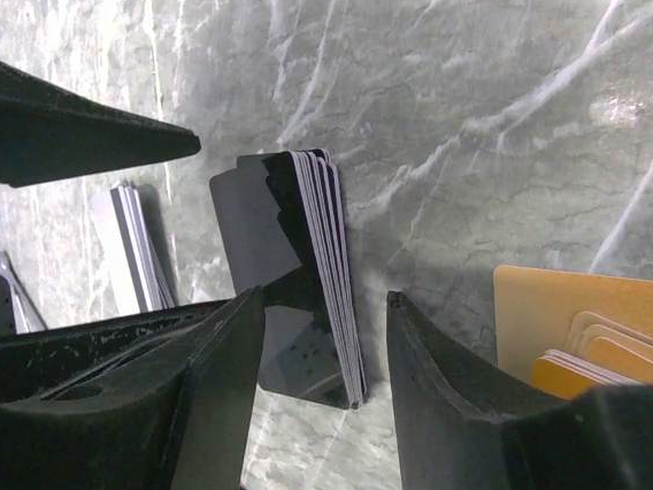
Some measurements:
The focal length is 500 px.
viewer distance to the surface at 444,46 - 12.1 centimetres
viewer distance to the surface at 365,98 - 14.4 centimetres
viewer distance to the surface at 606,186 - 10.1 centimetres
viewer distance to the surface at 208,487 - 8.9 centimetres
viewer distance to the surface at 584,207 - 10.6 centimetres
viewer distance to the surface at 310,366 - 17.5 centimetres
